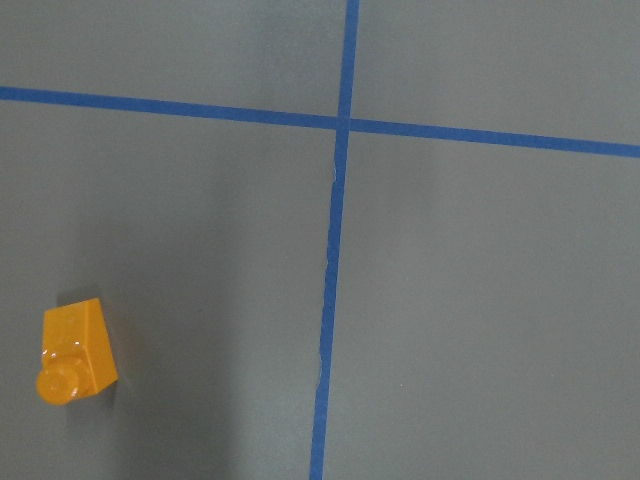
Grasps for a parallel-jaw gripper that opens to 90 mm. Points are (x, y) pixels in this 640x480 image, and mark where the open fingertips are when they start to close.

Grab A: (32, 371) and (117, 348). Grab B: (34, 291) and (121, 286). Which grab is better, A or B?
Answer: A

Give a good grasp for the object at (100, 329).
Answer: [[33, 360], [110, 340]]

